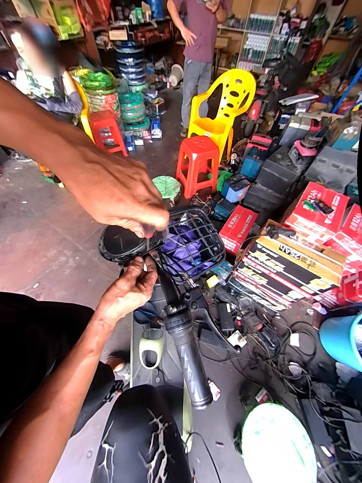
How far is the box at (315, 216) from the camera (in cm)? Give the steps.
Edge pixels: (332, 189), (304, 238)
Actual span ≈ 29.4 cm
Span in the image = √((332 − 304)² + (238 − 189)²) = 56 px
Focal length ≈ 170 px
Distance = focal length × actual span / span in the image = 170 × 29.4 / 56 = 89.2 cm
